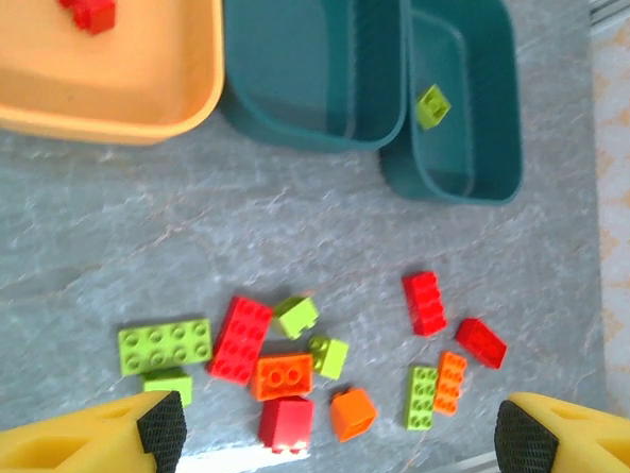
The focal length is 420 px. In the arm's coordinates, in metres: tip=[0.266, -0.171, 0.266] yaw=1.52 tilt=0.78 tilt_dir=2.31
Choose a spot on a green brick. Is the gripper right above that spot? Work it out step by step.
Green brick: at (164, 345)
Where the gripper would land: (147, 328)
Gap right in the picture ≈ 0.012 m
Gap up in the picture ≈ -0.013 m
Picture right, in the arm's axes = (cos(yaw), sin(yaw)) = (cos(1.52), sin(1.52)) = (0.051, 0.999)
Picture up, in the arm's axes = (-sin(yaw), cos(yaw)) = (-0.999, 0.051)
Move = gap right × picture right + gap up × picture up = 0.012 × (0.051, 0.999) + (-0.013) × (-0.999, 0.051) = (0.014, 0.011) m
New position = tip + move = (0.266, -0.171) + (0.014, 0.011) = (0.280, -0.160) m
Length of the move = √(0.014² + 0.011²) = 0.018 m
Lined up (within 0.02 m)? 0.018 < 0.02, so yes
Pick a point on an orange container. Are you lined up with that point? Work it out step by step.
Orange container: at (140, 82)
Where the gripper would land: (147, 328)
Gap right in the picture ≈ -0.007 m
Gap up in the picture ≈ 0.184 m
Picture right, in the arm's axes = (cos(yaw), sin(yaw)) = (cos(1.52), sin(1.52)) = (0.051, 0.999)
Picture up, in the arm's axes = (-sin(yaw), cos(yaw)) = (-0.999, 0.051)
Move = gap right × picture right + gap up × picture up = -0.007 × (0.051, 0.999) + 0.184 × (-0.999, 0.051) = (-0.184, 0.002) m
New position = tip + move = (0.266, -0.171) + (-0.184, 0.002) = (0.082, -0.169) m
Length of the move = √((-0.184)² + 0.002²) = 0.184 m
Lined up (within 0.02 m)? 0.184 ≥ 0.02, so no
